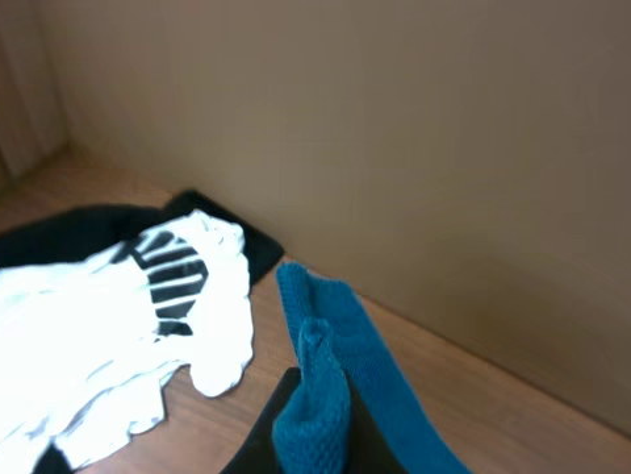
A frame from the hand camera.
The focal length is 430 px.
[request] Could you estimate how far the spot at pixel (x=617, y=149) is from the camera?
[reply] 0.336 m
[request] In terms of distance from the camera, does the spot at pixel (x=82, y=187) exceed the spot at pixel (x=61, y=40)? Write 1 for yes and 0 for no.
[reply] 1
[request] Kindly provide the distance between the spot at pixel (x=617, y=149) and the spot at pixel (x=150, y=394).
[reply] 0.531 m
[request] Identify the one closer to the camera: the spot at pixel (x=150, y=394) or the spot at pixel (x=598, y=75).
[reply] the spot at pixel (x=598, y=75)
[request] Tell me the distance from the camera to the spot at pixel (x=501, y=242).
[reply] 0.463 m
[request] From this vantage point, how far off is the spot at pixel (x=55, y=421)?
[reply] 0.455 m
